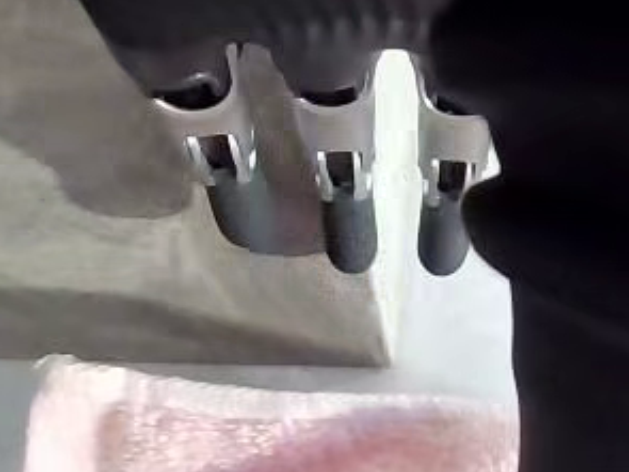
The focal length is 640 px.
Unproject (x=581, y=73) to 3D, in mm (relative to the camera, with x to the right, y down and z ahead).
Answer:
(21, -13, 50)

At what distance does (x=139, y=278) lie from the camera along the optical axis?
21.4cm

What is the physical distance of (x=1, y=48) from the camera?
15.7 centimetres

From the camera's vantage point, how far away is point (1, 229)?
0.678 ft

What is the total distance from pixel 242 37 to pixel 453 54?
0.121ft

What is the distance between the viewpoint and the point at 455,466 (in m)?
0.17

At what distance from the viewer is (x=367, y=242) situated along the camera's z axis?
0.15m

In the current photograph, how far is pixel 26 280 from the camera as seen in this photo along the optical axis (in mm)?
224

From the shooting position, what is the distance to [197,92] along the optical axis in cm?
12.5

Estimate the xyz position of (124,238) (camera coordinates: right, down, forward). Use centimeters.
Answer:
(-5.1, 0.2, 19.9)

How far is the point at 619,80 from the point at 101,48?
0.404 ft

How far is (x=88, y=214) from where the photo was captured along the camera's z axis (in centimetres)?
19.3

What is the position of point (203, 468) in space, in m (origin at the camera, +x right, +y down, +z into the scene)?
(-0.032, 0.066, 0.188)

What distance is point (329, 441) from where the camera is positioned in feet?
0.60

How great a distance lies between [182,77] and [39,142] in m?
0.08
